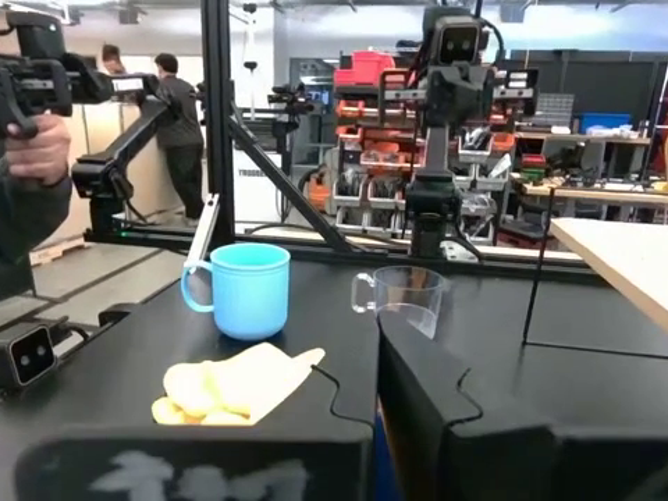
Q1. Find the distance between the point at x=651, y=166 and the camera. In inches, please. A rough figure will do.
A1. 142 in

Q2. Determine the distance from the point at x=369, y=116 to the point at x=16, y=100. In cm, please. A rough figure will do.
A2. 222 cm

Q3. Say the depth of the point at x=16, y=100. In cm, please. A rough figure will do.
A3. 44 cm

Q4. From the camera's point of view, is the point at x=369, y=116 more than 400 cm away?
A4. no

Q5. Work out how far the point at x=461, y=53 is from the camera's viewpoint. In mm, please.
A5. 533 mm

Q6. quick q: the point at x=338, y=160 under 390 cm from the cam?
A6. yes

